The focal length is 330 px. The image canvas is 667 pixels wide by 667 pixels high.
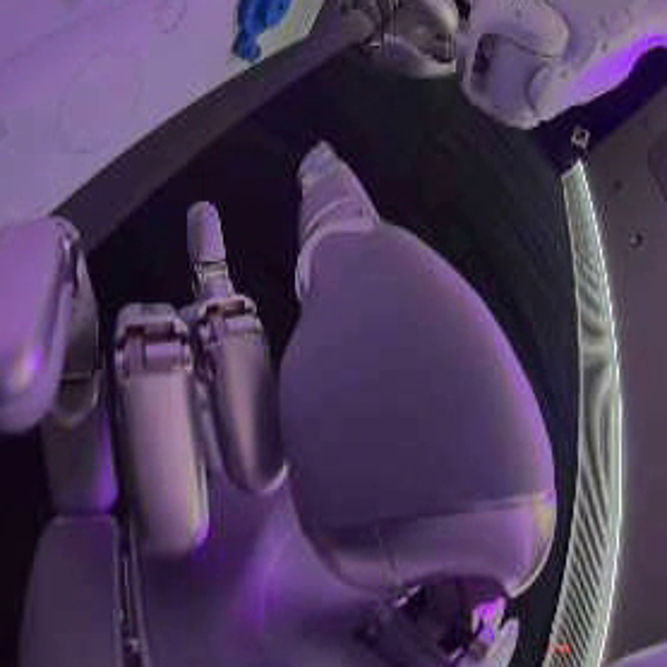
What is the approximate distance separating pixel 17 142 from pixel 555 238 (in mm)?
2284

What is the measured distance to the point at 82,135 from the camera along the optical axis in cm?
13.8

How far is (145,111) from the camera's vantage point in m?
0.18

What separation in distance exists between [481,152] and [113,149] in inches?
70.51

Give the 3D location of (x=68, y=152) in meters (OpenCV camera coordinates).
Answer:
(-0.157, -0.082, 0.135)

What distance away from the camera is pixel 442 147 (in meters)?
1.34

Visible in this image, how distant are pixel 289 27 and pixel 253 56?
0.313ft

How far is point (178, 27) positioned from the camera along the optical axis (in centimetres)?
14.9

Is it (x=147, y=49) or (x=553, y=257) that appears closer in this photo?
(x=147, y=49)

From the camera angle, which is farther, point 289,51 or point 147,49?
point 289,51

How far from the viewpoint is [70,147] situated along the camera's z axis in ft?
0.44

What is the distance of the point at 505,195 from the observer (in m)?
1.52

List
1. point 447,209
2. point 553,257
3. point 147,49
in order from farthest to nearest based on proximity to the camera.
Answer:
point 553,257, point 447,209, point 147,49

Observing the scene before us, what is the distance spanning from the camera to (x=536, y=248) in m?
1.55

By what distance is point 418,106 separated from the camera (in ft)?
4.42

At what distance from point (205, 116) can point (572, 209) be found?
8.641ft

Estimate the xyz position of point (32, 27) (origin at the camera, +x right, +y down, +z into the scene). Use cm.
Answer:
(-11.0, -8.8, 6.1)

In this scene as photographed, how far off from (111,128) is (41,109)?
0.06 metres

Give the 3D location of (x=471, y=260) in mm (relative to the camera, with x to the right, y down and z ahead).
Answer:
(551, -218, 1209)

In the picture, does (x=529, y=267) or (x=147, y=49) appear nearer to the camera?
(x=147, y=49)

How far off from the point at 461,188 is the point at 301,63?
3.713ft

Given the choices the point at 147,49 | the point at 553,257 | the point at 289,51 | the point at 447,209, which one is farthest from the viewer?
the point at 553,257

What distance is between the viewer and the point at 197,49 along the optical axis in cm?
18.3
